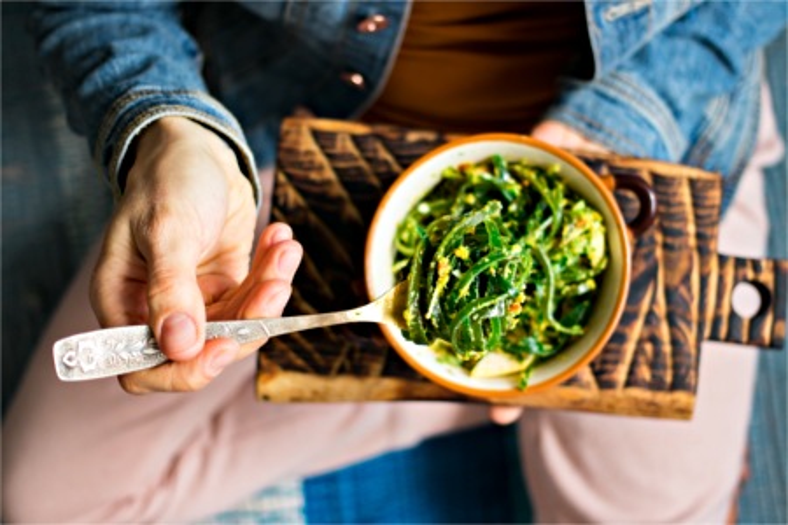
Operator: Tell me how wide the ceramic bowl is. In centimetres, please. Just the number.
Robot: 14.1
Operator: From this vantage point, how far off is the metal spoon, in centimetres? Just the number.
Robot: 62.7
